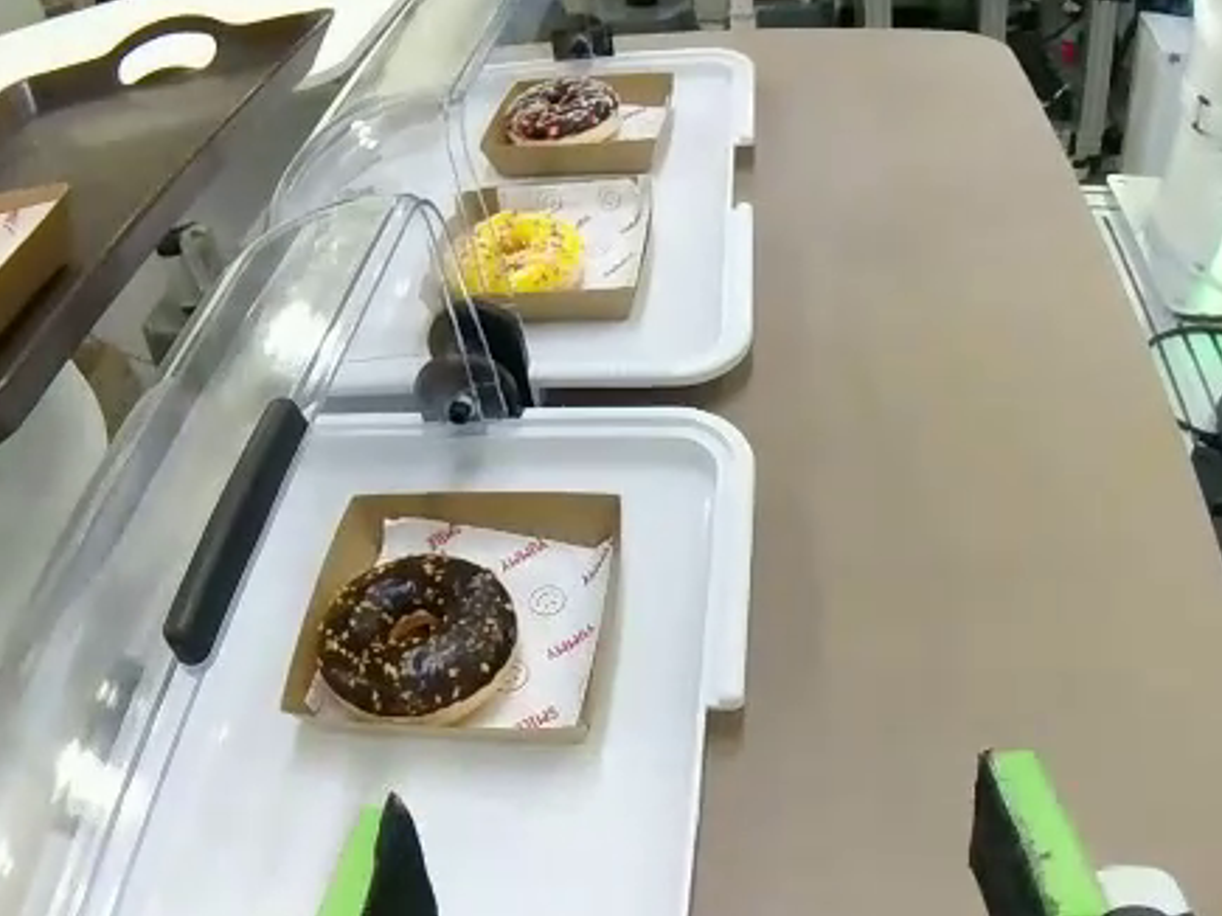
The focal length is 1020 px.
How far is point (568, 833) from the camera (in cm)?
40.9
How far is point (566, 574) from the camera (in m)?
0.498
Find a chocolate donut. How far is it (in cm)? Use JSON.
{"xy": [422, 630], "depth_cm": 45.1}
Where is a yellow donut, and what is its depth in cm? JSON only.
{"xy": [523, 251], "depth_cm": 65.2}
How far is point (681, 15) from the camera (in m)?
2.232
